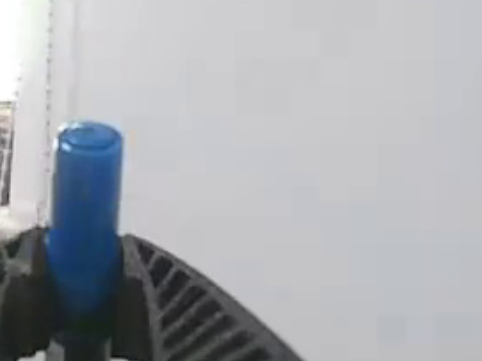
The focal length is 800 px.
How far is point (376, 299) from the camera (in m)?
0.472
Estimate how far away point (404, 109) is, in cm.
47.1
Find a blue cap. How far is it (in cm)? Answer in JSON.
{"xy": [82, 248], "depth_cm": 12.0}
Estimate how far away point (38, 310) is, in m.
0.118
